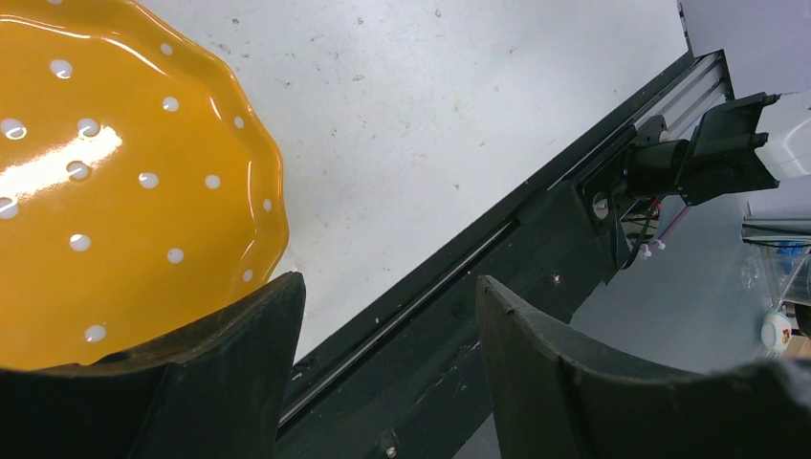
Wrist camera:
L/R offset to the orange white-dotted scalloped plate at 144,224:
Left: 13 cm
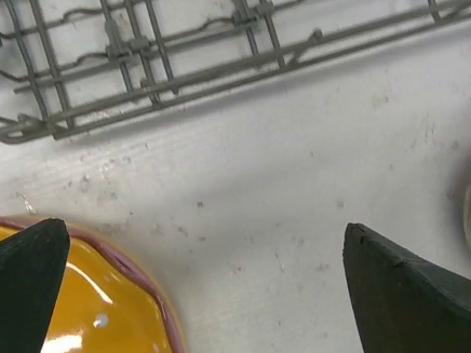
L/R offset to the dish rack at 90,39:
Left: 8 cm
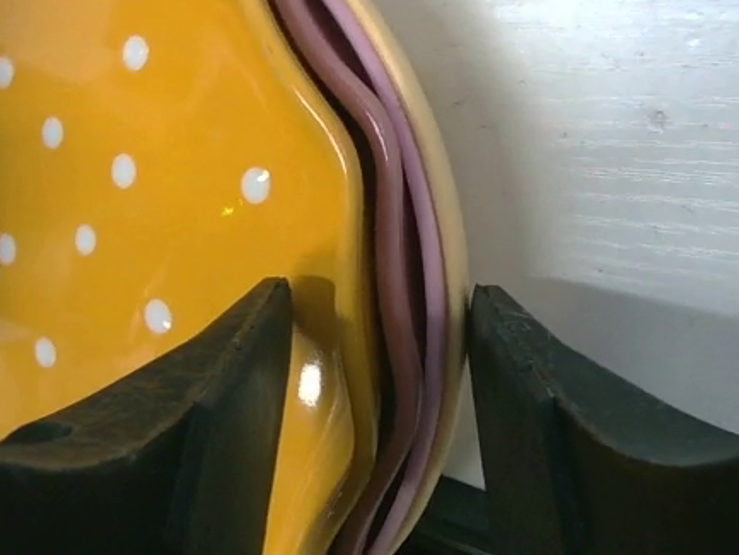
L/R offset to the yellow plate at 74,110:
Left: 7 cm
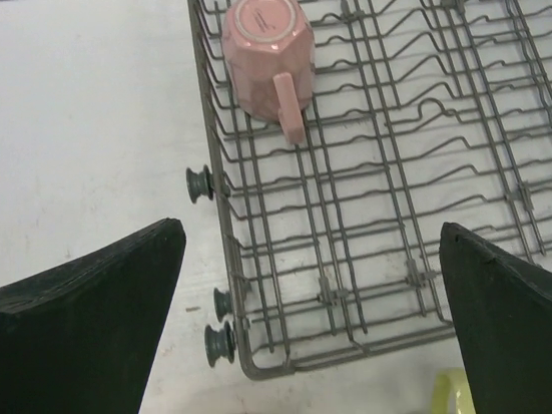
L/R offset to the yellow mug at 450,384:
Right: 9 cm
